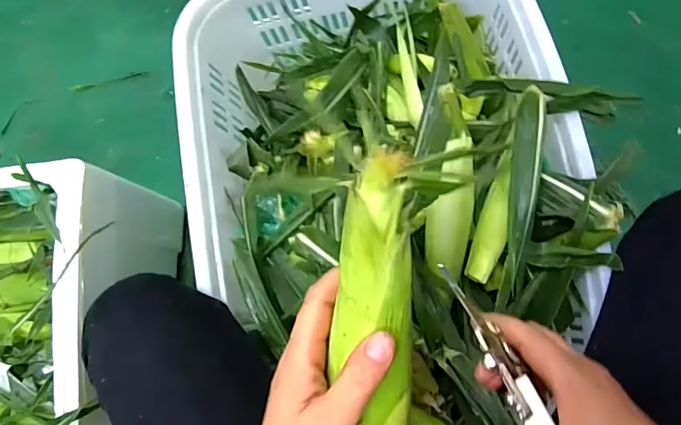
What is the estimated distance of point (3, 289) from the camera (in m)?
0.612

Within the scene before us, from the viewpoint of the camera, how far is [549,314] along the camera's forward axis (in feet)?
1.570

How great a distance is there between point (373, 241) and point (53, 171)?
18.79 inches

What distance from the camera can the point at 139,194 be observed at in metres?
0.637

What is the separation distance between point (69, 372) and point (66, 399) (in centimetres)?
3.5

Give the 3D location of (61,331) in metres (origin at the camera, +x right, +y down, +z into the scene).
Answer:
(-0.329, 0.132, 0.509)

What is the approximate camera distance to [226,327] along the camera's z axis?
17.76 inches

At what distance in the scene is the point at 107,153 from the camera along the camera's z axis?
893 millimetres

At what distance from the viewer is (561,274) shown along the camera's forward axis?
0.452m

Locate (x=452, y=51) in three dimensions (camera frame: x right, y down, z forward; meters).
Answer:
(0.142, -0.205, 0.594)

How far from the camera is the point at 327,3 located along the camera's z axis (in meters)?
0.642

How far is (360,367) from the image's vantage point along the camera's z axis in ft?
0.828

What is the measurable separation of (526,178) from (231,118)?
0.390 metres

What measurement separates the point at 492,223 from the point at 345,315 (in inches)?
9.04

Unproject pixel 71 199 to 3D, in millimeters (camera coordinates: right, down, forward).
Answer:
(-322, -26, 540)

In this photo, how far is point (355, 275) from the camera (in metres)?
0.266
